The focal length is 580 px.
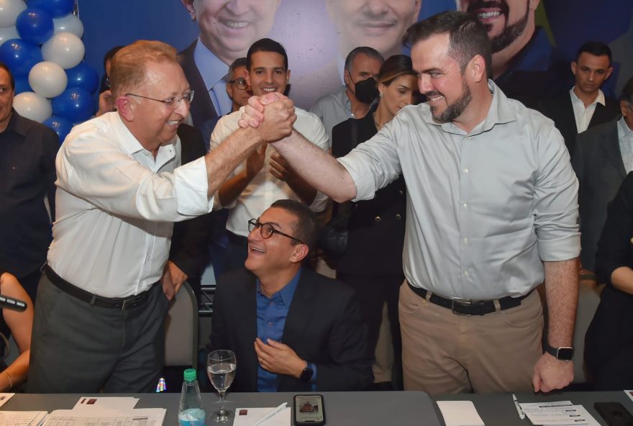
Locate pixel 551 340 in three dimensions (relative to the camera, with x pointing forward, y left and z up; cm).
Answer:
(214, -87, -47)

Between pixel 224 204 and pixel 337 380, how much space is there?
113cm

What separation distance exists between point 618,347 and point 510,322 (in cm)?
49

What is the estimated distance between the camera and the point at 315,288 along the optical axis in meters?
2.44

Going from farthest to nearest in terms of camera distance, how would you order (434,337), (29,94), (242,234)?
(29,94)
(242,234)
(434,337)

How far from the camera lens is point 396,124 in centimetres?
231

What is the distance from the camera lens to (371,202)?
10.3 ft

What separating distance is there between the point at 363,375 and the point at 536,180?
1.04 m

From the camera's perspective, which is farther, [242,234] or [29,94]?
[29,94]

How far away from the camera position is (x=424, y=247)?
7.34 feet

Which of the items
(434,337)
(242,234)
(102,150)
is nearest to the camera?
(102,150)

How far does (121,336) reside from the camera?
2.24 m

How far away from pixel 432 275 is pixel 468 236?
0.68 feet

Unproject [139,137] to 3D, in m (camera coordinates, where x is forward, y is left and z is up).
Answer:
(2.18, 0.67, 0.28)

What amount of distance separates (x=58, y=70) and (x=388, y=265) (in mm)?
3016

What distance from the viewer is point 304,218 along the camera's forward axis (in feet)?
8.61

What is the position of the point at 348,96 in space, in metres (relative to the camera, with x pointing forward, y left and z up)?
(4.46, -0.25, 0.90)

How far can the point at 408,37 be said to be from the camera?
7.16ft

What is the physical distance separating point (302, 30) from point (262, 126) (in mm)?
3256

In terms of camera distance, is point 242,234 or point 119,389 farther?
point 242,234

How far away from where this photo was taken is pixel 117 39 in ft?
15.8

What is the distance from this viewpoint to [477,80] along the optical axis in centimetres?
207

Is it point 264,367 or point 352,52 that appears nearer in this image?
point 264,367
